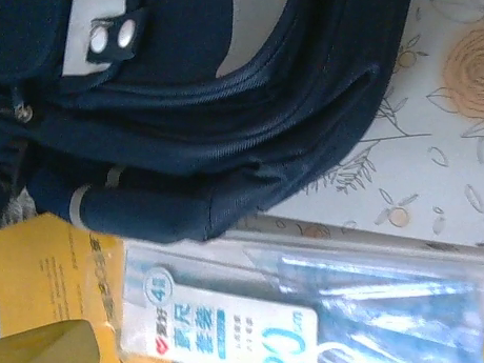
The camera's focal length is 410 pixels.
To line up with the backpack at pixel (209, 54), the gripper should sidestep left.
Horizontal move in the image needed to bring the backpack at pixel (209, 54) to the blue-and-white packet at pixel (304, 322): right.
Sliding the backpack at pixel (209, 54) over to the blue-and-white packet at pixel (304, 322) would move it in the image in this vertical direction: down.
